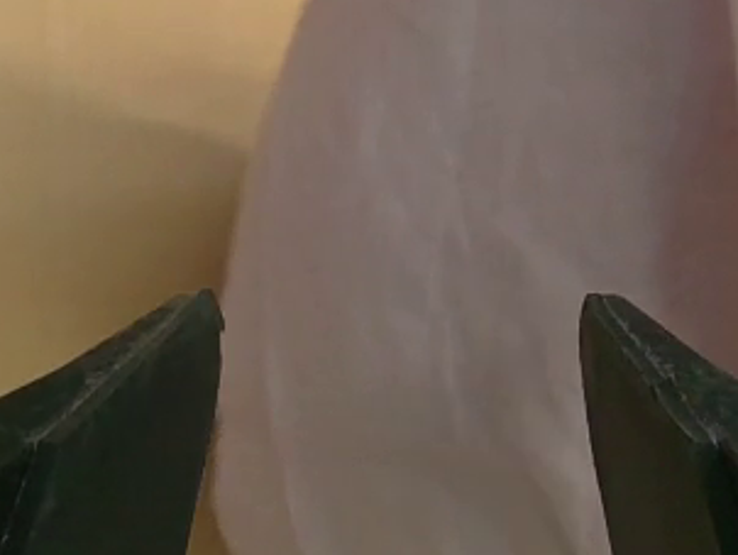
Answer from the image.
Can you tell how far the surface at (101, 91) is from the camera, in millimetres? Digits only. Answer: 453
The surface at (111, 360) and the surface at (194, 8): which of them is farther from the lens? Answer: surface at (194, 8)
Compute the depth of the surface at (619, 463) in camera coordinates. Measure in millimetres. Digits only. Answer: 126
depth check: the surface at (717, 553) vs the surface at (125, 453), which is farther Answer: surface at (125, 453)
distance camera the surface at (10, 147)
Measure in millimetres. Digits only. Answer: 416
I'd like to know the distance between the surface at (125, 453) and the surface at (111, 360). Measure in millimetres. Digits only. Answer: 11
